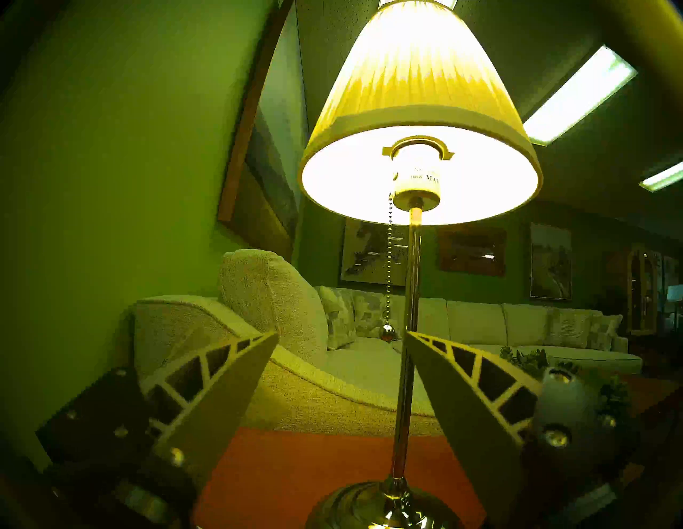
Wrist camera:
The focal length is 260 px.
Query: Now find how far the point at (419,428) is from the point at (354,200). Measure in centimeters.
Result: 42.7 cm.
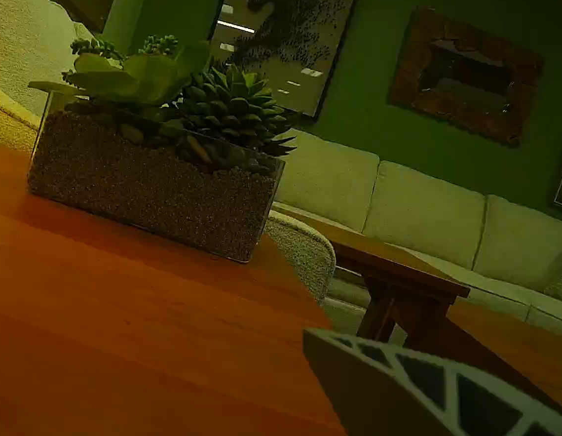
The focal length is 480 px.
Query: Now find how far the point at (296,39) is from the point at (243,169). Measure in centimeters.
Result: 275.3 cm.
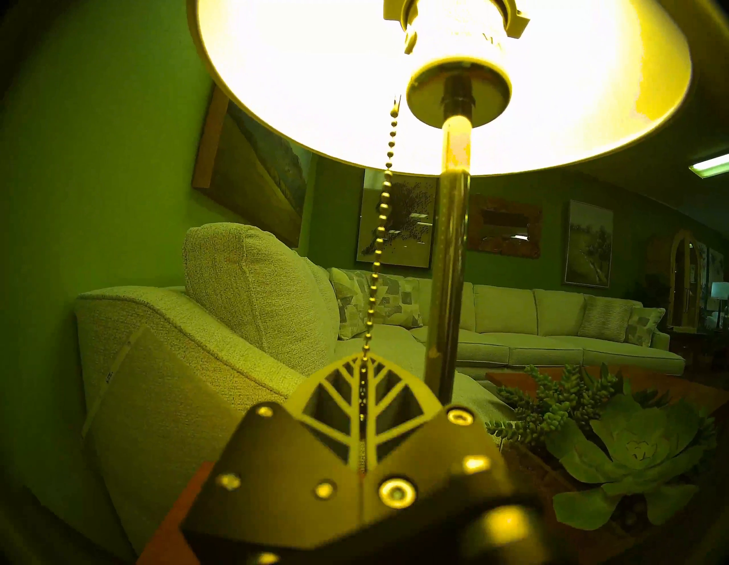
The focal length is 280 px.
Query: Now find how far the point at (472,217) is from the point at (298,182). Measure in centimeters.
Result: 193.4 cm.
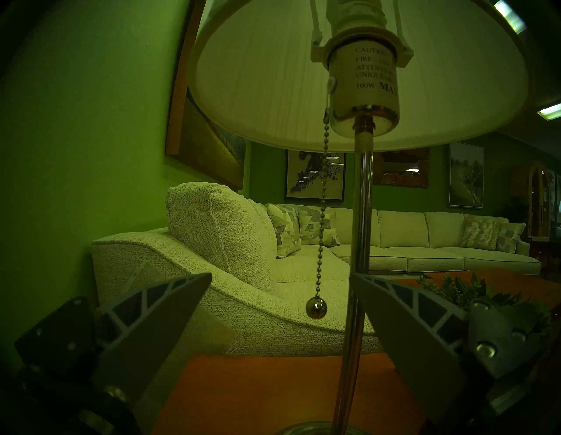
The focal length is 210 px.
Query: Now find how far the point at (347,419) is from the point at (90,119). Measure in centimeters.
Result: 63.5 cm.
